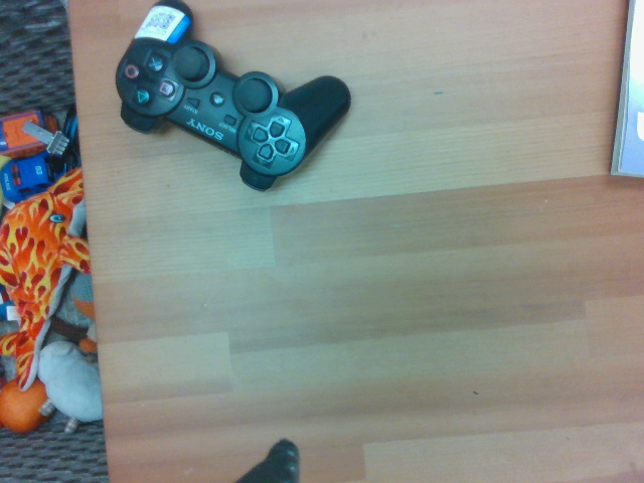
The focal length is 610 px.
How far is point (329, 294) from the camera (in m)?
0.441
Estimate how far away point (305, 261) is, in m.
0.442
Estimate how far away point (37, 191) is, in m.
0.864
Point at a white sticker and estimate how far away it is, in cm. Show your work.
Position in the image: (164, 24)
Endpoints: (144, 21), (186, 27)
Apparent size = √((186 − 144)² + (27 − 21)²) = 42 px
Actual size ≈ 2.8 cm
Depth = focal length × actual size ÷ apparent size = 610 × 2.8 ÷ 42 = 40.7 cm
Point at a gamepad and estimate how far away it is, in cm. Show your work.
Position in the image: (173, 79)
Endpoints: (128, 49), (317, 144)
Apparent size = √((317 − 128)² + (144 − 49)²) = 212 px
Actual size ≈ 13.8 cm
Depth = focal length × actual size ÷ apparent size = 610 × 13.8 ÷ 212 = 39.7 cm
